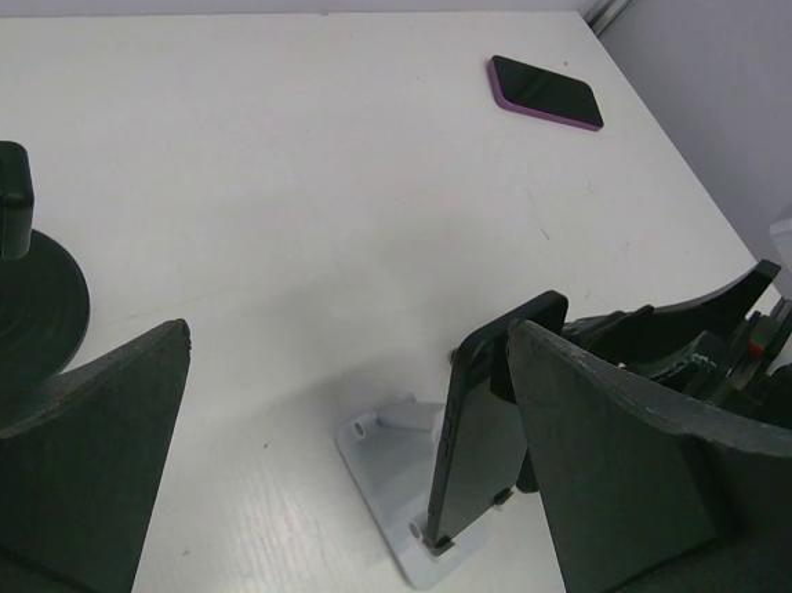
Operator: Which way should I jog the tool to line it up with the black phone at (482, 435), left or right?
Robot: Right.
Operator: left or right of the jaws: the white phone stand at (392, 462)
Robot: Right.
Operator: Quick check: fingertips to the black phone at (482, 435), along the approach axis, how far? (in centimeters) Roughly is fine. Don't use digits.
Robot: Two centimetres.
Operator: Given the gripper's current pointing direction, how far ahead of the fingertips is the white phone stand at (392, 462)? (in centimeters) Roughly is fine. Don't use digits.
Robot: Four centimetres.
